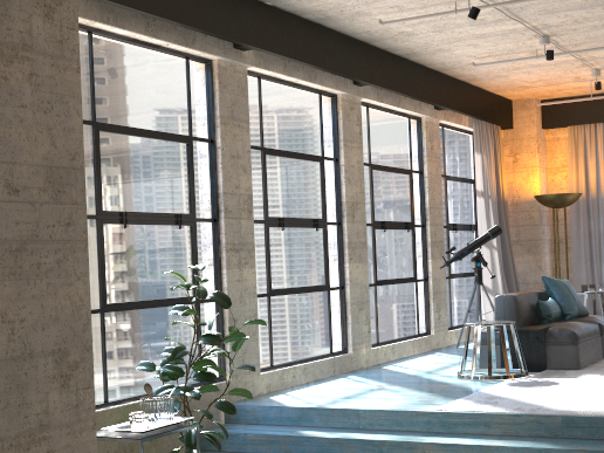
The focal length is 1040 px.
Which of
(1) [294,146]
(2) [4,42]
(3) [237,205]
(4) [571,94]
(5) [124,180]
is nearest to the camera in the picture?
(2) [4,42]

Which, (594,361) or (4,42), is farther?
(594,361)

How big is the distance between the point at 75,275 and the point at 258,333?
3040 mm

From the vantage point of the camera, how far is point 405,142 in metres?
11.8

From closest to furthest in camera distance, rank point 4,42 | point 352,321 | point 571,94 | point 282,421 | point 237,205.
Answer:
point 4,42, point 282,421, point 237,205, point 352,321, point 571,94

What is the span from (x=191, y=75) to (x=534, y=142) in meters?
7.61

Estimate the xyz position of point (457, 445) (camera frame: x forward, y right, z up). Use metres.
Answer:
(6.74, 1.01, -1.43)

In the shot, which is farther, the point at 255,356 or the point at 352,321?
the point at 352,321

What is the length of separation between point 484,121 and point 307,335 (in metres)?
5.30

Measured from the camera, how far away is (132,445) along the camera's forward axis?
6962mm

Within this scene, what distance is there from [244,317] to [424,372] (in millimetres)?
2160

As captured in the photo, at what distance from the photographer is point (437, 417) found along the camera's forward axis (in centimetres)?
718

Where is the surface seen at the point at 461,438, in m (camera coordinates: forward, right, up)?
(6.94, 1.07, -1.42)

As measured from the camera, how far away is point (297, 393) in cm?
846

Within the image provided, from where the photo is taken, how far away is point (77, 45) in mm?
5823

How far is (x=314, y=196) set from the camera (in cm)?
971

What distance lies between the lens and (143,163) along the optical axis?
24.2ft

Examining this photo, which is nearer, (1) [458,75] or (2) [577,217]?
(1) [458,75]

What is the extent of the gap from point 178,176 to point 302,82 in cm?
213

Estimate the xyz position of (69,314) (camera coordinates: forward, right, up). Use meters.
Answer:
(5.62, -1.27, -0.48)

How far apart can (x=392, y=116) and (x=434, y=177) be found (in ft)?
3.97

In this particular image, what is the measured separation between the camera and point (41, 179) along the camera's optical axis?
18.0 feet

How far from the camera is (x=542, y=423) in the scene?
6838 mm
